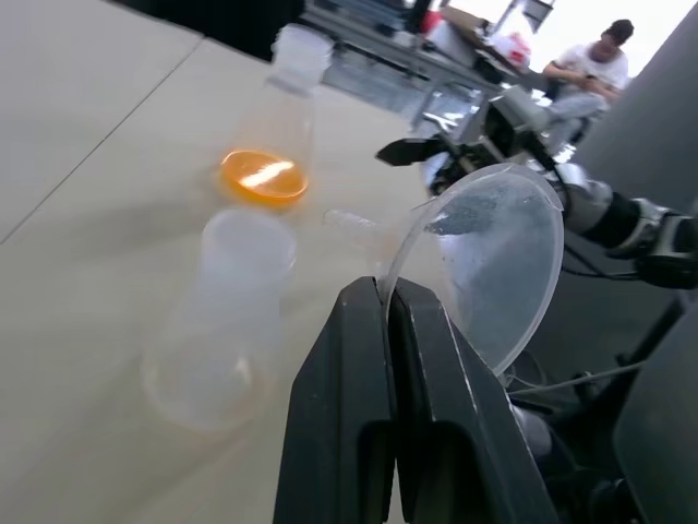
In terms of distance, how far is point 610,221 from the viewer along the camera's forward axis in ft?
1.48

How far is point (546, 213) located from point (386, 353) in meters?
0.09

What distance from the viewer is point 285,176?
1.518 feet

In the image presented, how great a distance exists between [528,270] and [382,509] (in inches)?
3.94

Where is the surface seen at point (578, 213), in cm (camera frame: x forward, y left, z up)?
(43.5, -23.4, 5.1)

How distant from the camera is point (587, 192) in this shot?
431mm

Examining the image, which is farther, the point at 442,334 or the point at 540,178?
the point at 540,178

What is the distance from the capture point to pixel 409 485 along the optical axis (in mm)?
65

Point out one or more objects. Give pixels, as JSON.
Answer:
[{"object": "funnel", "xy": [497, 263]}]

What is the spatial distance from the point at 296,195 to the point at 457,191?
1.133 feet

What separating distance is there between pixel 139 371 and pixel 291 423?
238 mm

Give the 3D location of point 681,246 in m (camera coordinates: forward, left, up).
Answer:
(0.448, -0.351, 0.018)

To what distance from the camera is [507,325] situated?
0.14m

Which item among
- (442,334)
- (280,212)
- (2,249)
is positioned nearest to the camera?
(442,334)

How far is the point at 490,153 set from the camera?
405mm

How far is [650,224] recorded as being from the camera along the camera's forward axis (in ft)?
1.50

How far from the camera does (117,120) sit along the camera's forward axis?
448 mm

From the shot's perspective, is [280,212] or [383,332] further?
[280,212]
